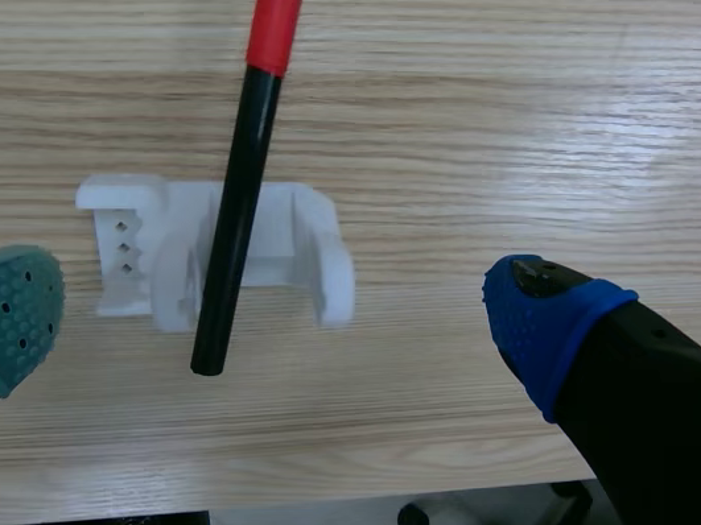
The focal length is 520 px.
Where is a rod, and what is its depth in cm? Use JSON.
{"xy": [236, 203], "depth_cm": 16.2}
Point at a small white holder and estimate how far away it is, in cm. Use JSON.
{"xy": [306, 249], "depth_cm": 17.3}
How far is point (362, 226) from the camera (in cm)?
20.6
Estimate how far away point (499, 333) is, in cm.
10.6
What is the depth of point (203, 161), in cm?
18.8
